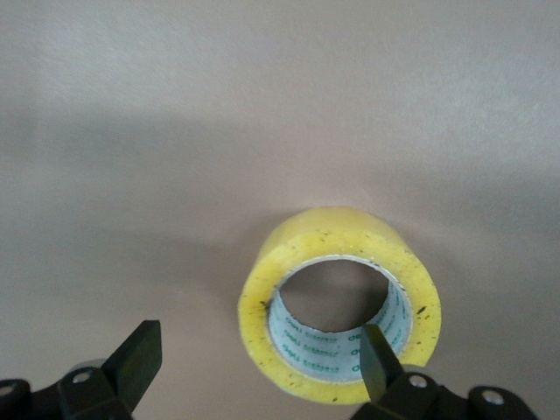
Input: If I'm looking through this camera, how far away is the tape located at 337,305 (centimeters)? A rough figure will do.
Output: Roughly 24 centimeters.
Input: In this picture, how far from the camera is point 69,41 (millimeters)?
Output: Its depth is about 206 millimeters.
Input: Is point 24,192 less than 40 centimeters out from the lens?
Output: Yes
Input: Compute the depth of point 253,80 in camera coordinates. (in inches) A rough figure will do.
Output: That's 8 inches.
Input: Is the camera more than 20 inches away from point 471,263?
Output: No
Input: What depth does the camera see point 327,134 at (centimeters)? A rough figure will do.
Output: Maybe 21 centimeters.
